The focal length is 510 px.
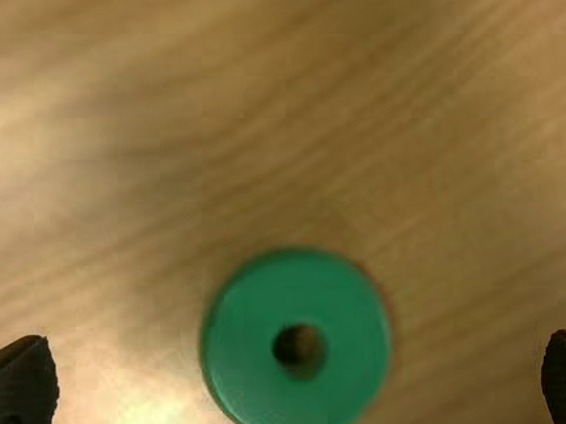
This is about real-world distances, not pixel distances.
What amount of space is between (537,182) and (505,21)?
0.190 ft

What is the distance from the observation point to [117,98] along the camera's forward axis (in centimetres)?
16.3

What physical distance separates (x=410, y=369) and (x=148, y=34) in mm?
141

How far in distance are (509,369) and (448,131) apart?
0.277ft

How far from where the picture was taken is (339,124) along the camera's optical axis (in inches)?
6.70

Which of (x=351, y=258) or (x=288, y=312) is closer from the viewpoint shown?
(x=288, y=312)

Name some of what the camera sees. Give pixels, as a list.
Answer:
- dark green ring [245,350]

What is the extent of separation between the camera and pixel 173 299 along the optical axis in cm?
16.7

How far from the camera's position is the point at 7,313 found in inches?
6.38

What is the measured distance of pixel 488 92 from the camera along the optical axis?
175 millimetres

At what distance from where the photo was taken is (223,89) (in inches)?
6.55

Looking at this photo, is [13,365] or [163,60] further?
[163,60]

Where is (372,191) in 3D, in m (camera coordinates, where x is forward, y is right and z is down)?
(0.172, 0.030, -0.007)

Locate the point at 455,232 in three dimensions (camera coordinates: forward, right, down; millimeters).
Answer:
(175, 59, 7)

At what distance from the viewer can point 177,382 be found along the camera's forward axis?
16.8 cm

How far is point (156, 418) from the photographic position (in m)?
0.167

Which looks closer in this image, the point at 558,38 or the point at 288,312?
the point at 288,312

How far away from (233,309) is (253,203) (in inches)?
1.42
